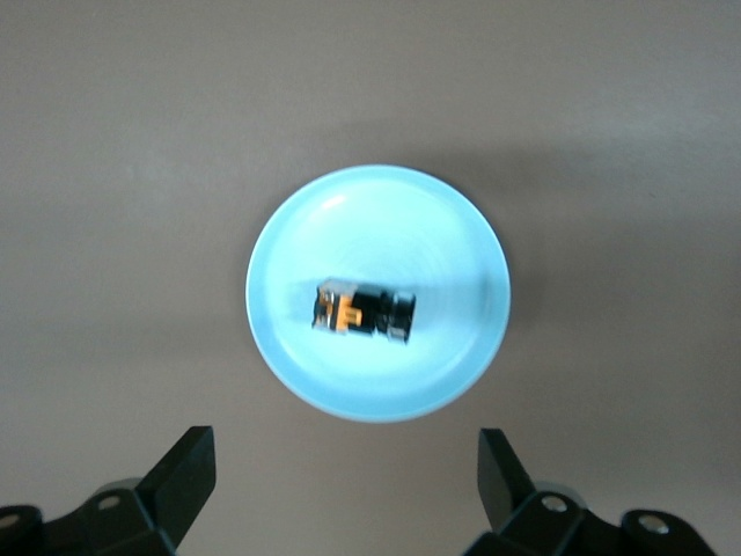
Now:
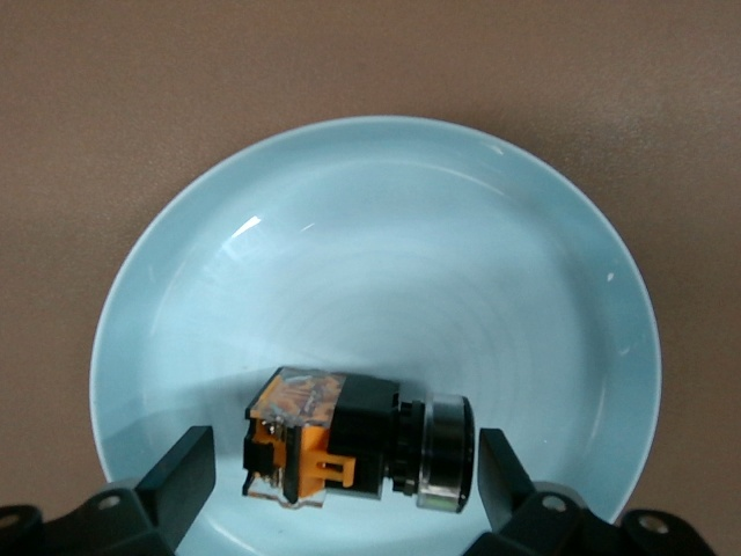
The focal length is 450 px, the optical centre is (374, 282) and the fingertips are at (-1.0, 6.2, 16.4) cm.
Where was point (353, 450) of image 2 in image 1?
[361, 307]
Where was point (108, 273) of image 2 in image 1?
[256, 228]
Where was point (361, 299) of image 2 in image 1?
[371, 247]
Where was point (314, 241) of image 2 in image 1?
[351, 218]
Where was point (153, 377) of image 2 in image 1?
[273, 277]
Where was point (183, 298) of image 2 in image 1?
[289, 240]
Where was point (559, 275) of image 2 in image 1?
[468, 245]
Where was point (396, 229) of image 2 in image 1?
[391, 216]
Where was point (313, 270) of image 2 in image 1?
[350, 231]
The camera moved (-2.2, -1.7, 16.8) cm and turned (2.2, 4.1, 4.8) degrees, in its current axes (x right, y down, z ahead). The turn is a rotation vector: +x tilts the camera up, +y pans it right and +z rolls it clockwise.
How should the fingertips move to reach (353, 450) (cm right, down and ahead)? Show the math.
In image 1: (361, 307)
Lens distortion: small
With the camera's turn undone = (361, 307) rotated by (-2.2, -4.1, -4.8) degrees = (331, 327)
Disparity in y = 327 - 450 = -123 px
Pixels from centre = 327 - 282 = 45 px
Depth = (focal length · move down - pixels from centre · move ahead) / disparity = (450 · (-1.7) - 45 · 16.8) / (-123) = (-765 - 756) / (-123) = -1521 / (-123) = 12.4 cm
Right of the camera = (x - centre x) · depth / focal length = (353 - 374) · 12.4 / 450 = -0.6 cm
Down from the camera = (y - centre y) · depth / focal length = (450 - 282) · 12.4 / 450 = 4.6 cm
Offset = (right, down, depth) - fingertips = (-0.6, 4.6, 12.4) - (-1.0, 6.2, 16.4) = (0.4, -1.6, -4.0) cm
Between the fingers? no
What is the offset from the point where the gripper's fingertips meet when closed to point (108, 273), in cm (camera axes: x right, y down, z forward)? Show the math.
In image 1: (256, 228)
Lens distortion: small
With the camera's turn undone = (256, 228) rotated by (-2.2, -4.1, -4.8) degrees = (218, 256)
Disparity in x = 218 - 108 = 110 px
Pixels from centre = 218 - 374 = -156 px
Depth = (focal length · move right - pixels from centre · move ahead) / disparity = (450 · (-2.2) - (-156) · 16.8) / 110 = (-990 - (-2620.8)) / 110 = 1630.8 / 110 = 14.8 cm
Right of the camera = (x - centre x) · depth / focal length = (108 - 374) · 14.8 / 450 = -8.7 cm
Down from the camera = (y - centre y) · depth / focal length = (273 - 282) · 14.8 / 450 = -0.3 cm
Offset = (right, down, depth) - fingertips = (-8.7, -0.3, 14.8) - (-1.0, 6.2, 16.4) = (-7.7, -6.5, -1.6) cm
Between the fingers? no
